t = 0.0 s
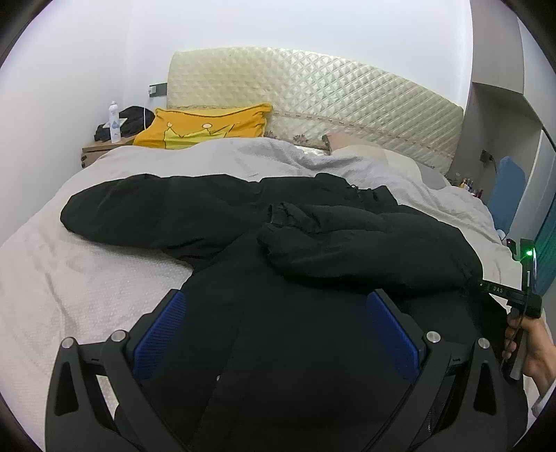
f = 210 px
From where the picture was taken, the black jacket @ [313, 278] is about 10 inches away.
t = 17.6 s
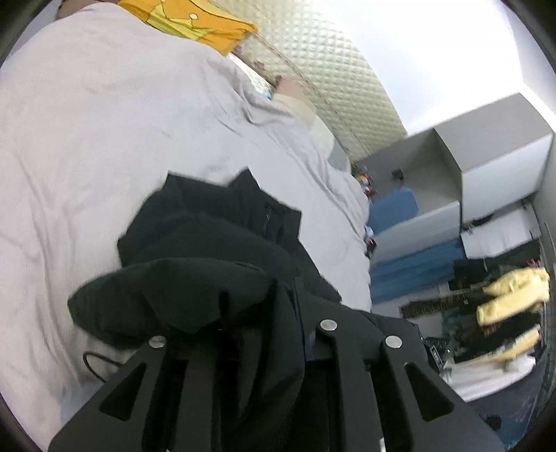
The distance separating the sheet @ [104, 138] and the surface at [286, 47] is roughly 39 inches.
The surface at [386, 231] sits 59 inches from the camera.
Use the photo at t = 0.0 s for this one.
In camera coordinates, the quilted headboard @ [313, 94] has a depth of 34 inches.
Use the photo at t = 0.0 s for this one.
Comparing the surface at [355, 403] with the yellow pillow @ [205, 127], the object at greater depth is the yellow pillow @ [205, 127].
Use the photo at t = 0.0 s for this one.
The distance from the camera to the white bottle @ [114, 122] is 28 inches.
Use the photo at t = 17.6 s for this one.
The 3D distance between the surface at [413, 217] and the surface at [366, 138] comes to 26 inches.
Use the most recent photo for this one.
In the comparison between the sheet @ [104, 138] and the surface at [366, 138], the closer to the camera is the sheet @ [104, 138].
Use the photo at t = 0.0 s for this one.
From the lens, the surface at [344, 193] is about 18 inches away.
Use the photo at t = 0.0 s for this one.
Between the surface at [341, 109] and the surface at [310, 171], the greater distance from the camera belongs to the surface at [341, 109].
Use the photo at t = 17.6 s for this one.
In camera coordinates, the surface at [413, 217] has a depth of 53 inches.
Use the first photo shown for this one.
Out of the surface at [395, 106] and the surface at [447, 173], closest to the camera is the surface at [395, 106].
